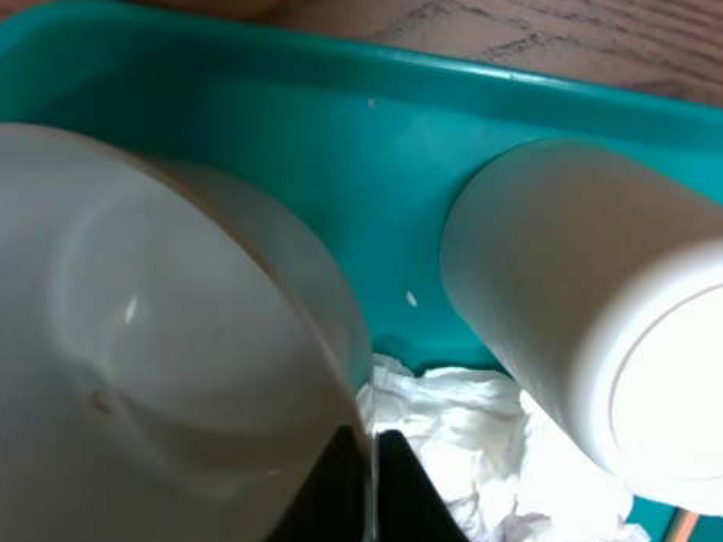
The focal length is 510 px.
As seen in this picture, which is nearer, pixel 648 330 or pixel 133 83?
pixel 648 330

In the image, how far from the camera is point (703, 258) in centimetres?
8.8

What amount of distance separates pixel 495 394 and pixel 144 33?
0.519 ft

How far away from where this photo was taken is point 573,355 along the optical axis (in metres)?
0.096

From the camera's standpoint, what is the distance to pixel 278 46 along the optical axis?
0.137m

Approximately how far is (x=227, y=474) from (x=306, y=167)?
0.096 metres

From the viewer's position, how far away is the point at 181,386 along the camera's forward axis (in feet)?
0.498

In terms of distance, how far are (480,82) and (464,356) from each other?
0.317 feet

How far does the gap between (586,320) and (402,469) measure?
4.6 cm

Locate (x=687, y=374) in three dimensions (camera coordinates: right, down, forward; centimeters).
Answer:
(6.3, 2.0, 9.6)

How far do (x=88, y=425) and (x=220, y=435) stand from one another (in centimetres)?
3.7

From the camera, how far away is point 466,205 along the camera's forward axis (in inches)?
6.15

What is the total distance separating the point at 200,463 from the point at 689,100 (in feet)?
0.625

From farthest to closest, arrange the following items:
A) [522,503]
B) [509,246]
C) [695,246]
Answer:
1. [522,503]
2. [509,246]
3. [695,246]

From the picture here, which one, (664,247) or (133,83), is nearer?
(664,247)

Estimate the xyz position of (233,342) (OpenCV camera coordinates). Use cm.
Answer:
(-3.8, 2.1, 15.2)

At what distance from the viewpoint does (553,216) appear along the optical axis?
0.387 feet

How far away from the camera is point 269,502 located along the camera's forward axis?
0.472 feet

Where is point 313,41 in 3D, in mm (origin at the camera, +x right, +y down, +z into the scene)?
(-13, -62, 137)

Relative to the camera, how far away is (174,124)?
0.156m

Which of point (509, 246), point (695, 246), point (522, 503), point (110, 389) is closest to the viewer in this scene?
point (695, 246)

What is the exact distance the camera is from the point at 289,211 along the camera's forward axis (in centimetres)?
16.3

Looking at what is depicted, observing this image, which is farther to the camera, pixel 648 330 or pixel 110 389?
pixel 110 389
